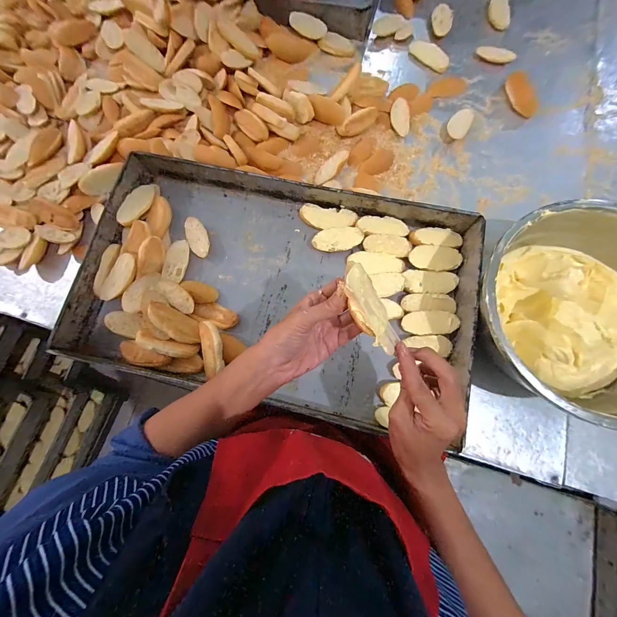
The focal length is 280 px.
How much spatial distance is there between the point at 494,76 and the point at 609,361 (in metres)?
0.586

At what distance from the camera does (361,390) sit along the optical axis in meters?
0.445

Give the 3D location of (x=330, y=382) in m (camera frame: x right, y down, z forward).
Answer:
(0.036, 0.120, 0.450)

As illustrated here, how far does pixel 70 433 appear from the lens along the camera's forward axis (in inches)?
32.40

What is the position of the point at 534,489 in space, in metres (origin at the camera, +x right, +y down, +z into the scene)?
(0.665, 0.532, 0.814)

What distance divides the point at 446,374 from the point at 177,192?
541 mm

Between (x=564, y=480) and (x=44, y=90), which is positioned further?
(x=44, y=90)

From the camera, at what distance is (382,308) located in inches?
11.06

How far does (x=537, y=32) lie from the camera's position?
596 mm

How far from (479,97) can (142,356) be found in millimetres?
808

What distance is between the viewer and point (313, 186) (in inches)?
18.43

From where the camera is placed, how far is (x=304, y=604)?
0.182 metres

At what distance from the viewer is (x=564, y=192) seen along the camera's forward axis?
1.678 feet

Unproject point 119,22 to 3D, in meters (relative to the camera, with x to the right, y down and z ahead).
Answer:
(-0.414, -0.627, 0.609)

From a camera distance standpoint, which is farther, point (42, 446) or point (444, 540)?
point (42, 446)

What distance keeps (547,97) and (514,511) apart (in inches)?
41.55

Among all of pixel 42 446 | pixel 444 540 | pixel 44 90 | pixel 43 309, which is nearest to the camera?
pixel 444 540

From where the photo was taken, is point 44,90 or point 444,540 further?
point 44,90

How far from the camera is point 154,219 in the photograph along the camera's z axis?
1.594ft

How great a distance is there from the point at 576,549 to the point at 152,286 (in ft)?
4.247

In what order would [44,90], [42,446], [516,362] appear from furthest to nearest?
[42,446] > [44,90] > [516,362]

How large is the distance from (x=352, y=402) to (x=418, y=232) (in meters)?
0.313

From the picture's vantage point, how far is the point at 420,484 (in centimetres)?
29.6
